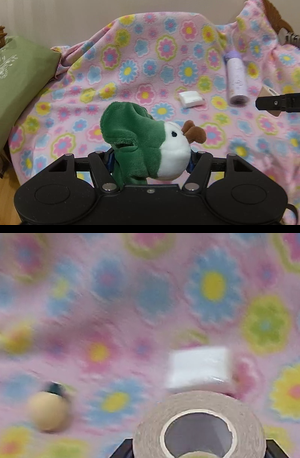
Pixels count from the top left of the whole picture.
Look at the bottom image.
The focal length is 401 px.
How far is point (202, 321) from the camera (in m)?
0.417
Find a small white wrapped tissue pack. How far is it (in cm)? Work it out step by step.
Location: (199, 369)
Edge pixels: (167, 369), (234, 370)
Size in pixels = √((234 - 167)² + (370 - 369)²) = 67 px
Real size ≈ 6.4 cm
Distance = focal length × real size / size in pixels = 401 × 6.4 / 67 = 38.3 cm
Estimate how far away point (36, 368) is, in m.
0.459
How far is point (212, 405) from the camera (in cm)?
13.2
